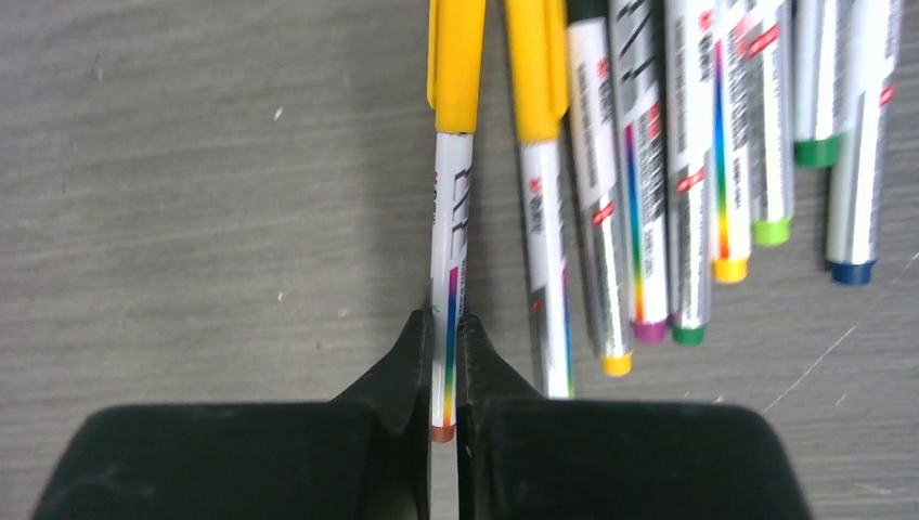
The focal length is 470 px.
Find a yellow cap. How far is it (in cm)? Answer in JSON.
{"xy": [728, 268], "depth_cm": 12.9}
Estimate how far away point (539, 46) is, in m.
0.113
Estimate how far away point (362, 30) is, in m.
0.125
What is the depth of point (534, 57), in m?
0.114
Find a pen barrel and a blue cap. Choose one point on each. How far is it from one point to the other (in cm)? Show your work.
Pen barrel: pixel (541, 186), depth ≈ 12.6 cm
Blue cap: pixel (850, 275), depth ≈ 12.8 cm
Offset in the image plane ≈ 8.9 cm
Depth offset = 12.8 - 12.6 = 0.2 cm
Distance = sqrt(offset in the image plane^2 + depth offset^2) = sqrt(8.9^2 + 0.2^2) = 8.9 cm
